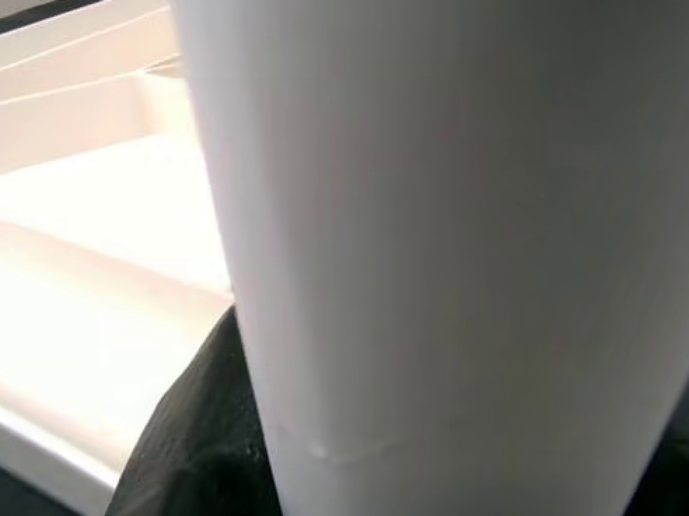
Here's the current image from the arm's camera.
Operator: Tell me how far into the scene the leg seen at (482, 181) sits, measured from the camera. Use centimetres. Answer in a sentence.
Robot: The distance from the camera to the leg seen at (482, 181) is 4.5 cm.
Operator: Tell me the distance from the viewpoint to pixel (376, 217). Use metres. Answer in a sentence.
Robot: The distance between the lens and pixel (376, 217) is 0.049 m.
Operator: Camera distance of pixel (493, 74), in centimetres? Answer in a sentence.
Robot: The estimated depth of pixel (493, 74) from the camera is 4.1 cm.
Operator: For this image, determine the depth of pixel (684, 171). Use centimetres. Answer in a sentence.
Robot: Seen from the camera, pixel (684, 171) lies at a depth of 4.9 cm.
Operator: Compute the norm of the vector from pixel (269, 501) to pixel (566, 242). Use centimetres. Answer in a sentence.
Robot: As the crow flies, pixel (269, 501) to pixel (566, 242) is 4.1 cm.
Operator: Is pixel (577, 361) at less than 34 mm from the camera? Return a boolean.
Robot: False
